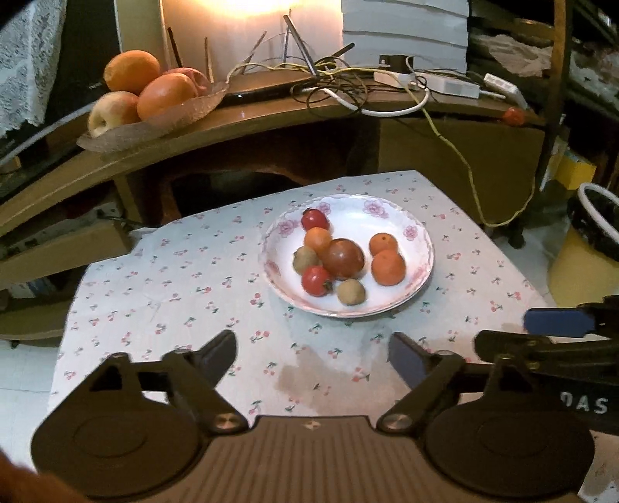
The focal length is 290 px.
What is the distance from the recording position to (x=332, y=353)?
0.246 m

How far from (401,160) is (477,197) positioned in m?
0.201

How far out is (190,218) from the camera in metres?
0.410

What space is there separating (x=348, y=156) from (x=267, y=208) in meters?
0.218

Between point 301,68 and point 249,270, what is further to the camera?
point 301,68

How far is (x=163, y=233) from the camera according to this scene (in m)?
0.387

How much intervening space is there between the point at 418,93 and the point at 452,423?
1.851 feet

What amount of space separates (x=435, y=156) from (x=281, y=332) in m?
0.397

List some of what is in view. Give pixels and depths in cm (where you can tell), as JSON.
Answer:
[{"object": "yellow bin", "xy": [588, 247]}, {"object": "damp stain", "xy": [309, 371], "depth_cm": 23.7}, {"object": "white flowered plate", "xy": [420, 235], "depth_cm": 29.8}, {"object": "wooden desk", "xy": [270, 127], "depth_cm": 35.3}, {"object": "dark red-brown fruit", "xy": [342, 258], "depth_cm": 27.0}, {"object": "glass dish", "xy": [185, 112]}]

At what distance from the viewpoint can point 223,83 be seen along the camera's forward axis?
369mm

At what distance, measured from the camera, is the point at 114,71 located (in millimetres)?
257

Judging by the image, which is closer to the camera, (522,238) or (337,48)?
(337,48)

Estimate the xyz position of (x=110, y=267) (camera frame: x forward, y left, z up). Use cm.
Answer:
(35.0, 29.7, 0.0)

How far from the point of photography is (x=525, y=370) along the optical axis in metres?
0.070

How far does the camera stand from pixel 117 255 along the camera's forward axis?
0.364 m

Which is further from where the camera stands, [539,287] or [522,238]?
[522,238]

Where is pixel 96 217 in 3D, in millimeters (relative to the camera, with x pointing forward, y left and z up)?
(353, 336, 79)

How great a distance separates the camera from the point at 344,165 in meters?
0.536
